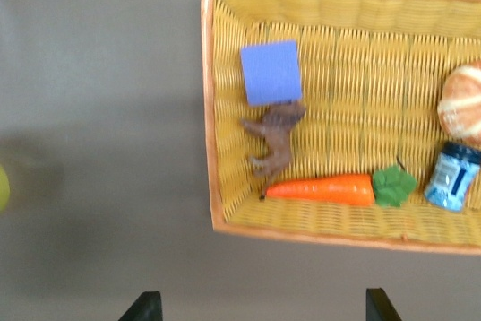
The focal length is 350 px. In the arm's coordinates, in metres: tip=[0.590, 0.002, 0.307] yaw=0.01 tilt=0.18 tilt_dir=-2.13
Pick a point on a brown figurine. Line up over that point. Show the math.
Brown figurine: at (281, 117)
Where the gripper would land: (299, 153)
Gap right in the image ~ -0.019 m
Gap up in the image ~ 0.050 m
Image right, in the arm's axes = (cos(yaw), sin(yaw)) = (cos(0.01), sin(0.01)) = (1.000, 0.010)
Image up, in the arm's axes = (-sin(yaw), cos(yaw)) = (-0.010, 1.000)
Move = gap right * image right + gap up * image up = -0.019 * (1.000, 0.010) + 0.050 * (-0.010, 1.000) = (-0.019, 0.050) m
New position = tip + move = (0.590, 0.002) + (-0.019, 0.050) = (0.571, 0.052) m
Distance to move = sqrt((-0.019)**2 + 0.050**2) = 0.053 m
Lined up to begin with (within 0.02 m)? 0.053 >= 0.02, so no
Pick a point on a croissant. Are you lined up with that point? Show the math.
Croissant: at (468, 113)
Where the gripper would land: (299, 153)
Gap right in the image ~ 0.191 m
Gap up in the image ~ 0.056 m
Image right, in the arm's axes = (cos(yaw), sin(yaw)) = (cos(0.01), sin(0.01)) = (1.000, 0.010)
Image up, in the arm's axes = (-sin(yaw), cos(yaw)) = (-0.010, 1.000)
Move = gap right * image right + gap up * image up = 0.191 * (1.000, 0.010) + 0.056 * (-0.010, 1.000) = (0.190, 0.058) m
New position = tip + move = (0.590, 0.002) + (0.190, 0.058) = (0.780, 0.060) m
Distance to move = sqrt(0.190**2 + 0.058**2) = 0.199 m
Lined up (within 0.02 m)? 0.199 >= 0.02, so no
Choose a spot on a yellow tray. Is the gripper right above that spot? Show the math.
Yellow tray: at (381, 46)
Where the gripper would land: (299, 153)
Gap right in the image ~ 0.097 m
Gap up in the image ~ 0.132 m
Image right, in the arm's axes = (cos(yaw), sin(yaw)) = (cos(0.01), sin(0.01)) = (1.000, 0.010)
Image up, in the arm's axes = (-sin(yaw), cos(yaw)) = (-0.010, 1.000)
Move = gap right * image right + gap up * image up = 0.097 * (1.000, 0.010) + 0.132 * (-0.010, 1.000) = (0.096, 0.133) m
New position = tip + move = (0.590, 0.002) + (0.096, 0.133) = (0.686, 0.135) m
Distance to move = sqrt(0.096**2 + 0.133**2) = 0.164 m
Lined up (within 0.02 m)? 0.164 >= 0.02, so no
